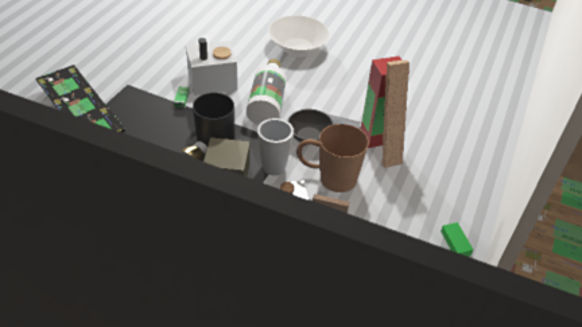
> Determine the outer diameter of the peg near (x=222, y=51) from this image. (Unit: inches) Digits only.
1.5
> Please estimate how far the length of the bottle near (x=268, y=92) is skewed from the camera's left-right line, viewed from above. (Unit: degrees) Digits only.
83
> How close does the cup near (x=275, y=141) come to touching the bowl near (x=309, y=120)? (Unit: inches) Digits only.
1.6
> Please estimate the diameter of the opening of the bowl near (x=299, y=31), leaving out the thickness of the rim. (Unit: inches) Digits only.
5.4
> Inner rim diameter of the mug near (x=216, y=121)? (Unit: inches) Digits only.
2.9
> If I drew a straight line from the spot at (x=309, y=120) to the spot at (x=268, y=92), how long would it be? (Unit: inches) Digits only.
4.0
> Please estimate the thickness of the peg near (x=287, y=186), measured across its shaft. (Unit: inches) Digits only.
1.1
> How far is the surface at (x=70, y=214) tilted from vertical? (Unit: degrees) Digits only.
0
